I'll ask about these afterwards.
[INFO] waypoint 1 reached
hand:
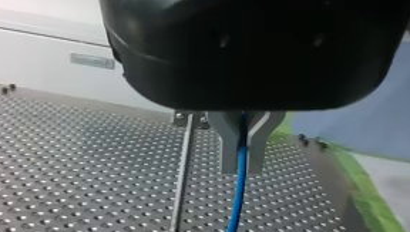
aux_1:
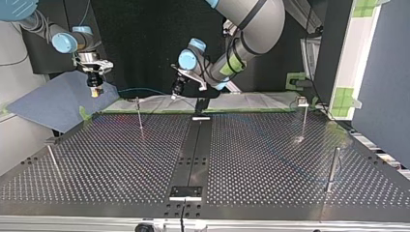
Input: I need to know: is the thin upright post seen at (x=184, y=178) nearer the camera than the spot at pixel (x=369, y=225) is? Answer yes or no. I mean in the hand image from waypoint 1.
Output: Yes.
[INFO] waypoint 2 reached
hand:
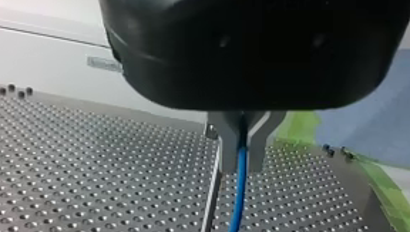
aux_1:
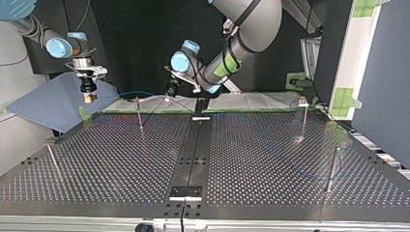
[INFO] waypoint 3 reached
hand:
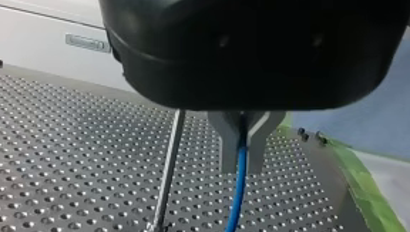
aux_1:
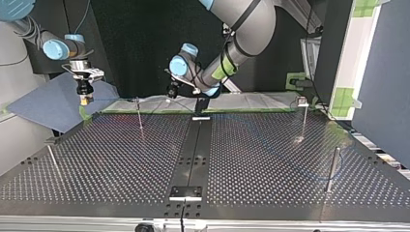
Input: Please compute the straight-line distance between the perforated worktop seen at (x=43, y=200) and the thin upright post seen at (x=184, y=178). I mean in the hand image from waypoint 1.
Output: About 14.1 cm, straight-line.
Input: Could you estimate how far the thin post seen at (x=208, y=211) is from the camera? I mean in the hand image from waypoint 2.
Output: It's about 33.1 cm away.
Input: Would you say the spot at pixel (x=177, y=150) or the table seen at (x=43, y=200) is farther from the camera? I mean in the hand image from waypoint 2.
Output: The spot at pixel (x=177, y=150) is further.
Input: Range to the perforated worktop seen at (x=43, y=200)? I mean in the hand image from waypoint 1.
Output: The depth is 39.7 cm.
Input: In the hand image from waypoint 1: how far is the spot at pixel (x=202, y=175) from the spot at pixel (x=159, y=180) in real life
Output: They're about 5.8 cm apart.
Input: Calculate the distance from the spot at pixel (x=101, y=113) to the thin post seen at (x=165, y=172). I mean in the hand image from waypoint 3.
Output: Straight line: 28.4 cm.
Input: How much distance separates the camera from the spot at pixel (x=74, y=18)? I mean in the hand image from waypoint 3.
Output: The depth is 113.7 cm.
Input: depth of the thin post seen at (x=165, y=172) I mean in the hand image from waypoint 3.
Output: The depth is 32.2 cm.
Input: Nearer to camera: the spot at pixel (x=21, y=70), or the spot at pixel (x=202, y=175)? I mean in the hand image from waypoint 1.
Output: Going with the spot at pixel (x=202, y=175).
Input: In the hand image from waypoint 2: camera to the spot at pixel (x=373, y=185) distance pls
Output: Its depth is about 58.4 cm.
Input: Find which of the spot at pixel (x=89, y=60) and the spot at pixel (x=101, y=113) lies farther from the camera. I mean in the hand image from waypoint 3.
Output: It would be the spot at pixel (x=89, y=60).
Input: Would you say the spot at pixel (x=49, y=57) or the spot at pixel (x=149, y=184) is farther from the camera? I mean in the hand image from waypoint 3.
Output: The spot at pixel (x=49, y=57) is further.
